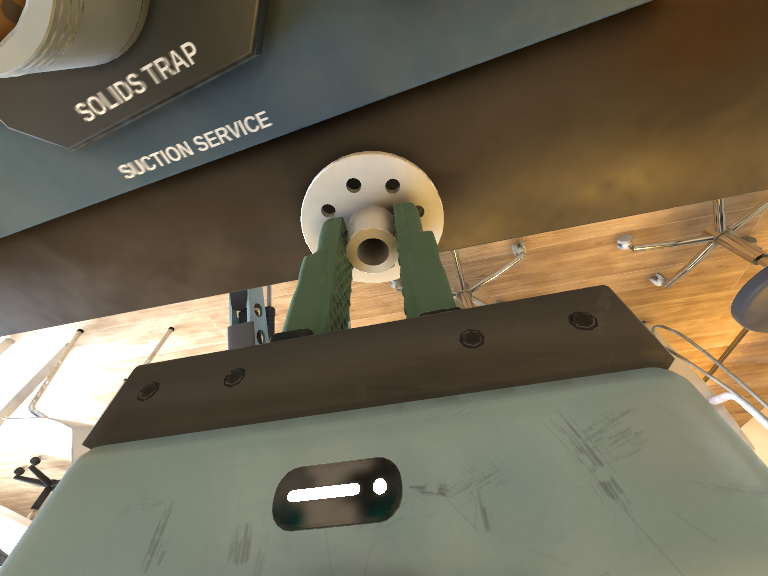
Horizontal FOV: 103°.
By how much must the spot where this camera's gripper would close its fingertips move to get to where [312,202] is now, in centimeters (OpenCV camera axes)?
(-2.8, -1.1, -0.7)

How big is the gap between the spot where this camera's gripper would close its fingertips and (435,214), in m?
0.031

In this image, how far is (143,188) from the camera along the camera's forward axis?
0.172m

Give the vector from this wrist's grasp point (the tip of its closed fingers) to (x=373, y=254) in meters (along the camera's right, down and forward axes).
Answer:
(0.001, 0.013, -0.003)

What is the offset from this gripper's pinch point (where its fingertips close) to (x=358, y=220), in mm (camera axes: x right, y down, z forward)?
(-6, -1, -14)

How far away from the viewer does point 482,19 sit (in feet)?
0.409

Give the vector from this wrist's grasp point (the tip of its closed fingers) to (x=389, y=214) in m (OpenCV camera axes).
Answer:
(0.008, -0.005, -0.006)

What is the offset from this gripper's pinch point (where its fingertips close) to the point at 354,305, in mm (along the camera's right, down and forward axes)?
(-135, 113, 1310)

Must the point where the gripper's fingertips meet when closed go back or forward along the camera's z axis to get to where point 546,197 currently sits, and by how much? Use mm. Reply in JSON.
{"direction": "forward", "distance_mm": 33}

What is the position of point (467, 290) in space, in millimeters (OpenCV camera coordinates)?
(341, 10, 1249)

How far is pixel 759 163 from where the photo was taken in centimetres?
17.4

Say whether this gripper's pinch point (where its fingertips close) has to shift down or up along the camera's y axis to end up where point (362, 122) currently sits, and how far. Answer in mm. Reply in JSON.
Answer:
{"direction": "up", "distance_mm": 54}

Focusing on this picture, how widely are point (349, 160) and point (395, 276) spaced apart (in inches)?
2.62

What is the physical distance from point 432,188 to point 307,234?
0.212 feet

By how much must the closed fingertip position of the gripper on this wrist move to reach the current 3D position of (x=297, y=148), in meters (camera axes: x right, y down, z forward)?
(-0.040, -0.044, 0.011)

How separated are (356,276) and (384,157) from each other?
6.5cm

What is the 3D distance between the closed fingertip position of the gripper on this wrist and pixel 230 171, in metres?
0.088

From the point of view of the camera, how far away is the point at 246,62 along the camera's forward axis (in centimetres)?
13.1

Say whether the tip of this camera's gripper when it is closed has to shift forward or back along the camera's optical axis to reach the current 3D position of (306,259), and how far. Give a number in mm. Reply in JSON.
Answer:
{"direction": "back", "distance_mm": 29}

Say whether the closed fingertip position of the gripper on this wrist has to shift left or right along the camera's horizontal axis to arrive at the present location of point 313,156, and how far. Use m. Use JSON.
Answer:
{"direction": "left", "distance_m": 0.032}
